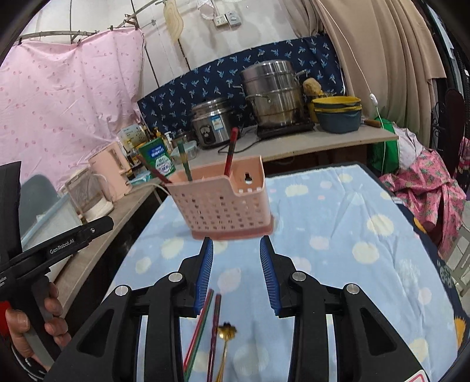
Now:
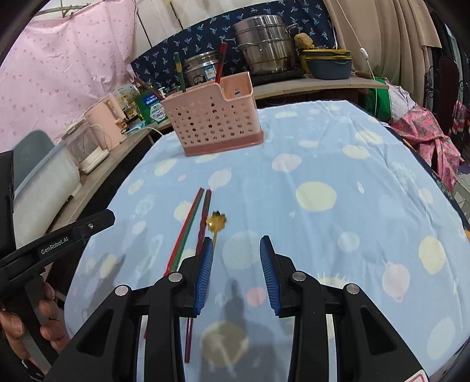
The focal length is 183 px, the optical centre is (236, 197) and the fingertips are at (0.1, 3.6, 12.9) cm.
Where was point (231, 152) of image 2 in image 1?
[240, 244]
